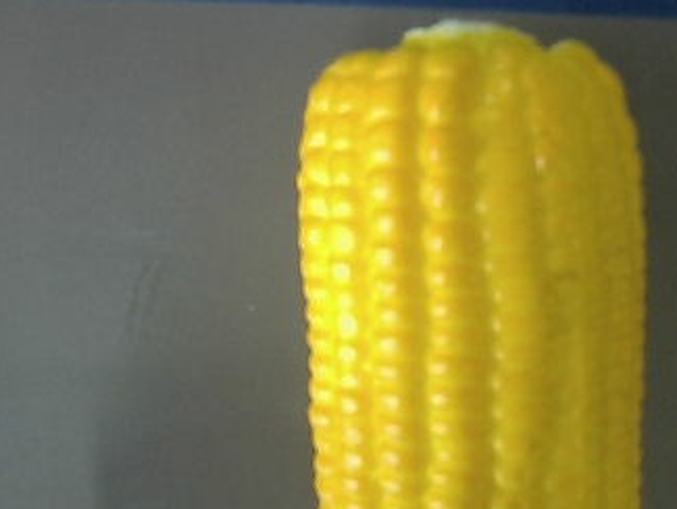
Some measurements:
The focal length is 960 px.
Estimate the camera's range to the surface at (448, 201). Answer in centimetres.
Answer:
It's about 12.4 cm away.
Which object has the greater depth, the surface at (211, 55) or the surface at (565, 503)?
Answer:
The surface at (211, 55) is more distant.
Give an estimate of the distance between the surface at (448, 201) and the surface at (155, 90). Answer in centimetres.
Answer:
I'd say 6.6 cm.
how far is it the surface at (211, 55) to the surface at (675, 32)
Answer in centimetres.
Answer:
Just about 8.0 cm.
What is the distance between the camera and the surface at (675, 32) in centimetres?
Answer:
Around 16.8 cm.
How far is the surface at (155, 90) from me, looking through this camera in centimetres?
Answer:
The camera is 16.8 cm from the surface at (155, 90).
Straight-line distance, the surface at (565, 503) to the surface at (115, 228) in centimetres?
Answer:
Roughly 8.9 cm.
